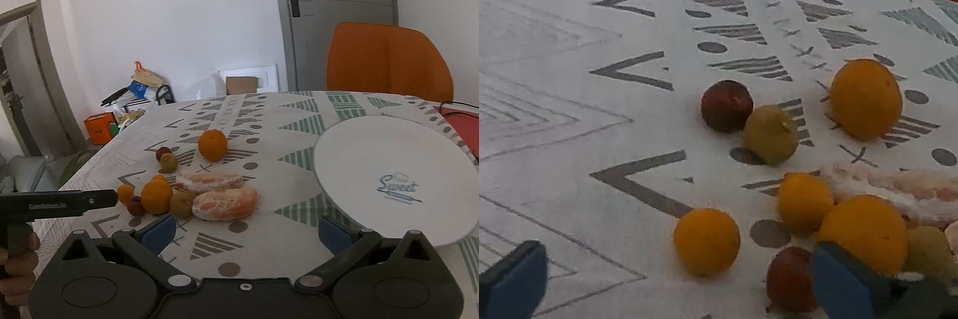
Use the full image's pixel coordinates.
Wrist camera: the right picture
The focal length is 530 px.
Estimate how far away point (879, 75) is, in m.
0.272
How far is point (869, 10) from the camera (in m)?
0.428
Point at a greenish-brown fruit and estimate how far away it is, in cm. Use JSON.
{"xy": [929, 252], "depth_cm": 19.8}
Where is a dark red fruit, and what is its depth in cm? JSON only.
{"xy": [786, 278], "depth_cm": 18.3}
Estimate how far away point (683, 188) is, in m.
0.226
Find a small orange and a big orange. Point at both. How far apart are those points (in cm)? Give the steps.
Small orange: pixel (706, 241), depth ≈ 18.9 cm
Big orange: pixel (866, 99), depth ≈ 26.8 cm
Gap in the image plane ≈ 10.5 cm
Depth gap = 26.8 - 18.9 = 7.9 cm
Straight-line distance = √(gap in the image plane² + depth gap²) = √(10.5² + 7.9²) = 13.1 cm
